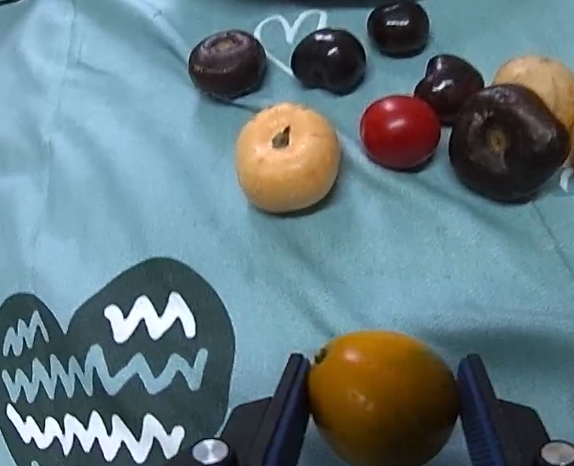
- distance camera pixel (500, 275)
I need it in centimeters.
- About 16.0 centimeters.
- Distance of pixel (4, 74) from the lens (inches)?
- About 12.0 inches.
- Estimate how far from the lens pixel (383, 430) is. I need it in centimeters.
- About 9.8 centimeters.
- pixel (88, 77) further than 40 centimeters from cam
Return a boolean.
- False
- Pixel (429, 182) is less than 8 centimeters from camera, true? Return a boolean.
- False
